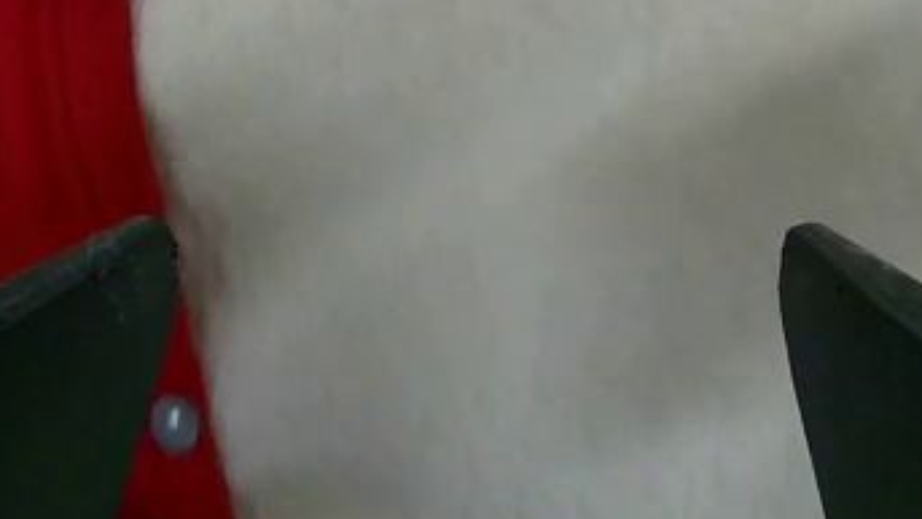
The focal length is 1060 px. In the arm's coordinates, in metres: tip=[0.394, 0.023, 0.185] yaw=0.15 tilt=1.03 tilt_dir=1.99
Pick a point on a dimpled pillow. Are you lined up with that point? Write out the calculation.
Dimpled pillow: at (708, 146)
Spot straight below the gripper: (657, 237)
Gap right in the picture ≈ 0.011 m
Gap up in the picture ≈ 0.020 m
Picture right, in the arm's axes = (cos(yaw), sin(yaw)) = (cos(0.15), sin(0.15)) = (0.989, 0.149)
Picture up, in the arm's axes = (-sin(yaw), cos(yaw)) = (-0.149, 0.989)
Move = gap right × picture right + gap up × picture up = 0.011 × (0.989, 0.149) + 0.020 × (-0.149, 0.989) = (0.008, 0.021) m
Target = tip + move = (0.394, 0.023) + (0.008, 0.021) = (0.402, 0.044) m
Length of the move = √(0.008² + 0.021²) = 0.022 m
Lined up (within 0.02 m)? 0.022 ≥ 0.02, so no
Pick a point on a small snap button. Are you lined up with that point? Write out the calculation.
Small snap button: at (178, 420)
Spot straight below the gripper: (657, 237)
Gap right in the picture ≈ -0.121 m
Gap up in the picture ≈ -0.046 m
Picture right, in the arm's axes = (cos(yaw), sin(yaw)) = (cos(0.15), sin(0.15)) = (0.989, 0.149)
Picture up, in the arm's axes = (-sin(yaw), cos(yaw)) = (-0.149, 0.989)
Move = gap right × picture right + gap up × picture up = -0.121 × (0.989, 0.149) + (-0.046) × (-0.149, 0.989) = (-0.113, -0.064) m
Target = tip + move = (0.394, 0.023) + (-0.113, -0.064) = (0.281, -0.041) m
Length of the move = √((-0.113)² + (-0.064)²) = 0.130 m
Lined up (within 0.02 m)? 0.130 ≥ 0.02, so no
